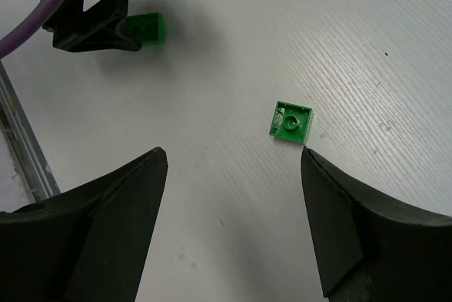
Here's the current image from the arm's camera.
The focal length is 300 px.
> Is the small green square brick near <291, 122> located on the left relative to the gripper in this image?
Nope.
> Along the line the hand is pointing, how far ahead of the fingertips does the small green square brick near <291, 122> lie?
About 90 millimetres.
